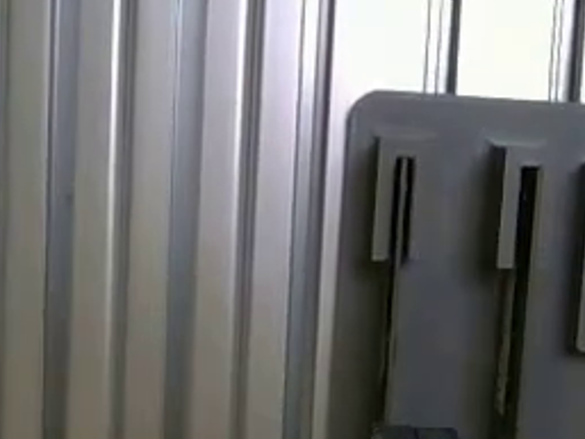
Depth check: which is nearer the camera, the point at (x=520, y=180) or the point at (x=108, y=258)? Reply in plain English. Closer: the point at (x=520, y=180)
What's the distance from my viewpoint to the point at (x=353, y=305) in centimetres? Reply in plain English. The point at (x=353, y=305) sits about 28.7 cm away.
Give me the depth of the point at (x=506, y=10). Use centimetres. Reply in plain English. That's 28.0 cm.
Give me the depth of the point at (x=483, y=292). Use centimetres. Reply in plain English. I'd say 28.0 cm.
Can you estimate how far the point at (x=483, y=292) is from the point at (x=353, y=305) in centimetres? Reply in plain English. About 4.1 cm apart.
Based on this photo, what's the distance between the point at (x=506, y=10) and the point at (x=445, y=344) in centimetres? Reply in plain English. Around 10.8 cm, point to point.
